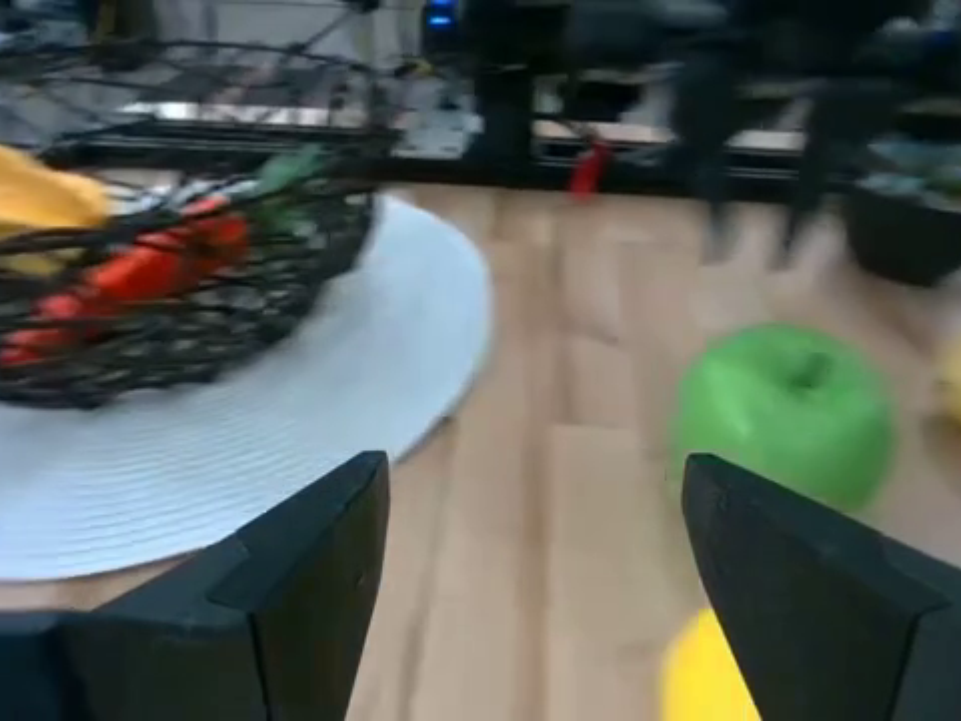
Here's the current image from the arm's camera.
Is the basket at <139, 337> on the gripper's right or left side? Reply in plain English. To grasp the basket at <139, 337>, the jaws have to slide left.
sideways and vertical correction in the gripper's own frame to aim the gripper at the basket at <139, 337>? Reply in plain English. The alignment correction needed for the basket at <139, 337> in the end effector's frame is 167 millimetres to the left and 33 millimetres down.
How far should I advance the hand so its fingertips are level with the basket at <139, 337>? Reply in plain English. The approach depth from the fingertips to the basket at <139, 337> is about 185 millimetres.
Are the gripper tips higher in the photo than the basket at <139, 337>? No.
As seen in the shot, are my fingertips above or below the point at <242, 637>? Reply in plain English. The fingertips appear above the point at <242, 637> in the shot.
